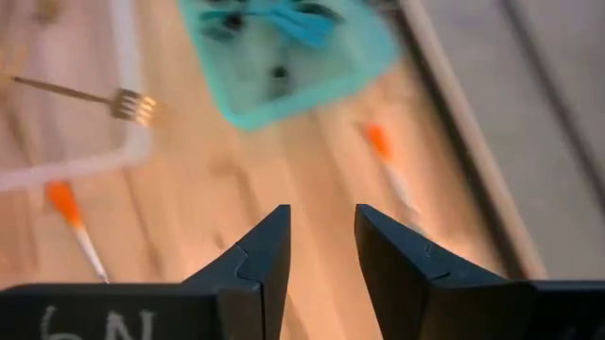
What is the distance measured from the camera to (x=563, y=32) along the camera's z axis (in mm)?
411

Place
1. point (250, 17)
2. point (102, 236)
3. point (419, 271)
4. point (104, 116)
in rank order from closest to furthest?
point (419, 271) < point (102, 236) < point (104, 116) < point (250, 17)

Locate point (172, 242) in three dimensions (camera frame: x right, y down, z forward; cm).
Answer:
(-13.1, 7.7, 31.5)

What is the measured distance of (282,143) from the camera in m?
0.345

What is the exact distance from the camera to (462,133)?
1.150ft

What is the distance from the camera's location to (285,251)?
0.083 metres

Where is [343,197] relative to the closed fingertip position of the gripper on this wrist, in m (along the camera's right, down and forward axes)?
(0.036, 0.015, 0.229)

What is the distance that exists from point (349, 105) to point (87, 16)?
32.4cm

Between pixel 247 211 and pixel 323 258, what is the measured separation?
9.5cm

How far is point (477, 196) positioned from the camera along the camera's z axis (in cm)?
34.5

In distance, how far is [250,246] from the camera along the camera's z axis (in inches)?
2.89

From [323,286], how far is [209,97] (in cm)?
24.1

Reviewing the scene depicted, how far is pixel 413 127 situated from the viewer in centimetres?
36.1

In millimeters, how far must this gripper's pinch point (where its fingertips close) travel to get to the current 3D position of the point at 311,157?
237

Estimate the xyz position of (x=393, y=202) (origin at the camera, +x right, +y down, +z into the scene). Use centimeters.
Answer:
(10.3, 3.9, 34.1)

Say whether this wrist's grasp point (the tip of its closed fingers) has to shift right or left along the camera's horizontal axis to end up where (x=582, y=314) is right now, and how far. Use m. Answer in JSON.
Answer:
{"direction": "right", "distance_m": 0.022}

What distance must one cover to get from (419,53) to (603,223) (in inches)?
11.50

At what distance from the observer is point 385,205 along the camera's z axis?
0.339 metres

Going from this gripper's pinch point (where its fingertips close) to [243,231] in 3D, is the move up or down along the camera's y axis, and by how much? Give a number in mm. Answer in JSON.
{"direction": "down", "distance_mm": 49}

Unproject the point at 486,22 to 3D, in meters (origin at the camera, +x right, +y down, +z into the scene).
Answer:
(0.247, -0.193, 0.406)

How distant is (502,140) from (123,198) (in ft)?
1.435

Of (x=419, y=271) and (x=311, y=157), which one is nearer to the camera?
(x=419, y=271)

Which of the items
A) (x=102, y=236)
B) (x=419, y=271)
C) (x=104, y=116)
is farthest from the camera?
(x=104, y=116)

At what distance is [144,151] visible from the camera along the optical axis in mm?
332

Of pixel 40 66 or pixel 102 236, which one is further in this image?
pixel 40 66

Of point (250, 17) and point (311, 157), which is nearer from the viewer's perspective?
point (311, 157)

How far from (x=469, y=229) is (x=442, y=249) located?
0.313 meters
